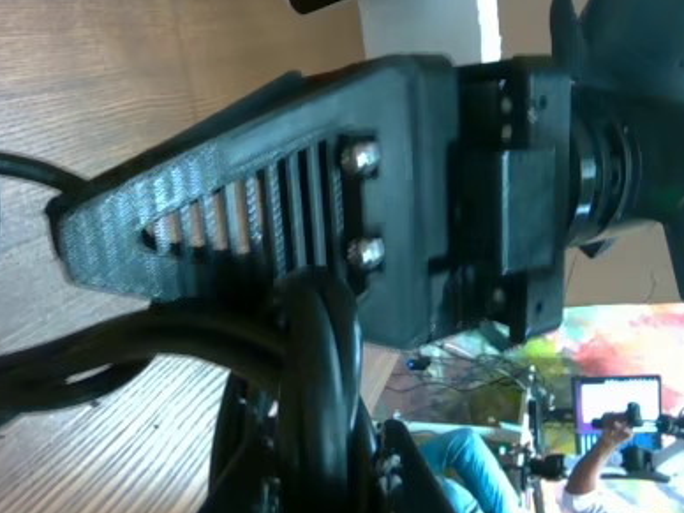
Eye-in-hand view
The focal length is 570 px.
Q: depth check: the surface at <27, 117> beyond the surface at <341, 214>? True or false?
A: true
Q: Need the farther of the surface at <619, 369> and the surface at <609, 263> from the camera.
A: the surface at <619, 369>
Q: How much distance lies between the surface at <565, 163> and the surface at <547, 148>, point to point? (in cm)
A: 0.7 cm
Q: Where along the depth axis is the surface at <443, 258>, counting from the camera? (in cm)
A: 13.6 cm
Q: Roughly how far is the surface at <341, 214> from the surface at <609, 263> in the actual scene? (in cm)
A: 77.7 cm
